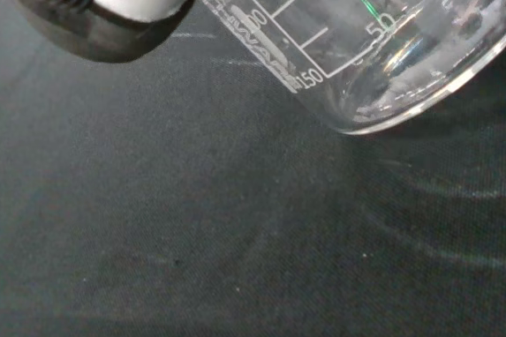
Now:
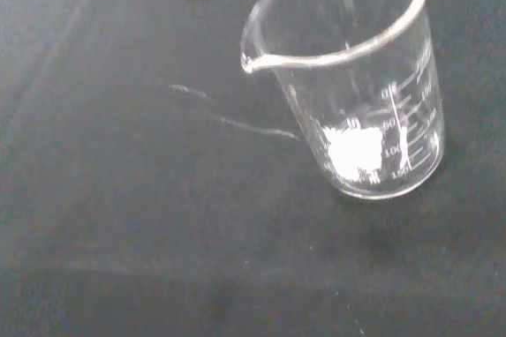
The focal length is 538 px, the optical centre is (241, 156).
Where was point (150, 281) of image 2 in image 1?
[91, 329]
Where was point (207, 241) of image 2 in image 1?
[180, 254]
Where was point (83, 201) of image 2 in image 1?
[38, 207]
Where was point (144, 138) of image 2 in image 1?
[123, 109]
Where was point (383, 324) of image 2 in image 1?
out of view
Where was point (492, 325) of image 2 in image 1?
out of view
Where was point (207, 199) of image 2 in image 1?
[188, 185]
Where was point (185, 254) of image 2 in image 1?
[146, 280]
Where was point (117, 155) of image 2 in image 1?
[89, 138]
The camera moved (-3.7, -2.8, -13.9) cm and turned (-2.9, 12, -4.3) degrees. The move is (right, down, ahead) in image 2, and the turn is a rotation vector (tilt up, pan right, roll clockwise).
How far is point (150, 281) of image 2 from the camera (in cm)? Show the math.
Match in image 1: (91, 329)
Lens distortion: small
With the camera's turn undone = (91, 329) rotated by (2.9, -12, 4.3) degrees = (-50, 296)
Shift in x = -50 - 150 = -200 px
Pixels from centre = -50 - 241 = -291 px
Depth = (focal length * move right - pixels from centre * move ahead) / shift = (538 * (-3.7) - (-291) * (-13.9)) / (-200) = (-1990.6 - 4044.9) / (-200) = -6035.5 / (-200) = 30.2 cm
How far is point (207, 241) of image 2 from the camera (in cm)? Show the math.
Match in image 1: (180, 254)
Lens distortion: small
With the camera's turn undone = (180, 254) rotated by (2.9, -12, 4.3) degrees = (56, 221)
Shift in x = 56 - 207 = -151 px
Pixels from centre = 56 - 241 = -185 px
Depth = (focal length * move right - pixels from centre * move ahead) / shift = (538 * (-3.7) - (-185) * (-13.9)) / (-151) = (-1990.6 - 2571.5) / (-151) = -4562.1 / (-151) = 30.2 cm
